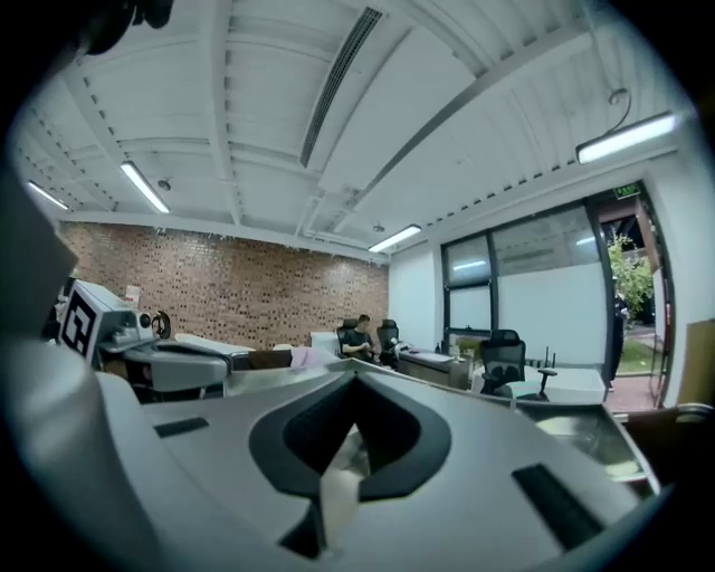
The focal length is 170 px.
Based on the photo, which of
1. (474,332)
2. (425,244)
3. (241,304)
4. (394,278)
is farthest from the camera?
(394,278)

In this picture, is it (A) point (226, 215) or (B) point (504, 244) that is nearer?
(B) point (504, 244)

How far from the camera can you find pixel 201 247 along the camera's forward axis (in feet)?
8.921

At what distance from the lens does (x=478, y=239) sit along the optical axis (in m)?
2.660

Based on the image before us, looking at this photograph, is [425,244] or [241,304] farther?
[425,244]

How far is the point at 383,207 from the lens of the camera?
2725 millimetres

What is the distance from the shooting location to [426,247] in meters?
3.406

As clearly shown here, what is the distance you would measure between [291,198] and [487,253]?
3.481 meters

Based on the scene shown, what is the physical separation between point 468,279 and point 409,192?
1895 millimetres

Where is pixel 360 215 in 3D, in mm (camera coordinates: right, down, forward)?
(94, -1301, 2996)

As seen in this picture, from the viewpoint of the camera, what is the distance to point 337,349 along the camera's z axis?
350.4cm

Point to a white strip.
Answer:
(337, 493)

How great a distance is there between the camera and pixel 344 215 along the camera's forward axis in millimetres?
2856

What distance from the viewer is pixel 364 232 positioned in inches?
147.55

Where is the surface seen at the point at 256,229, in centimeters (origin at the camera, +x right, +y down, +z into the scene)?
(-208.7, -118.2, 319.9)

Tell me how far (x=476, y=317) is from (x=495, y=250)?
120.8 centimetres

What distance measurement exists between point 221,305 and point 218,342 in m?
0.723

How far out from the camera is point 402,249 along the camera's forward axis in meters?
4.068
